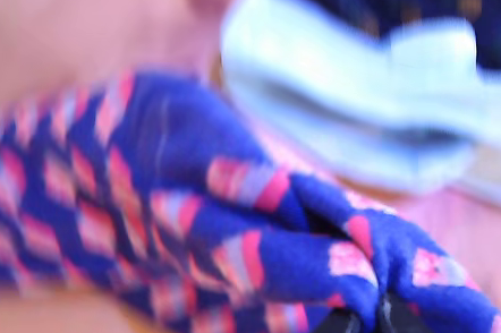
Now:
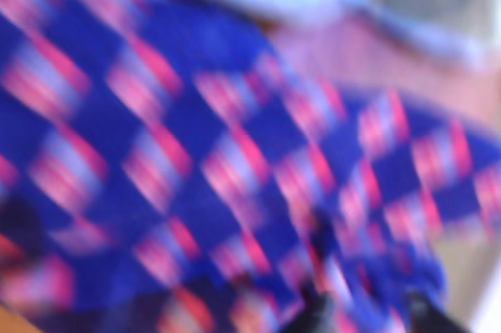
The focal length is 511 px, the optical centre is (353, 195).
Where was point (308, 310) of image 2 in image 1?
on the gripper
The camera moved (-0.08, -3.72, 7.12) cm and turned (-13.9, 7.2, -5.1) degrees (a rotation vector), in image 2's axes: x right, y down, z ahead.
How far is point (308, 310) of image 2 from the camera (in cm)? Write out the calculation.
In image 1: it moves with the camera, so can't triangulate
Estimated depth ≈ 11.8 cm
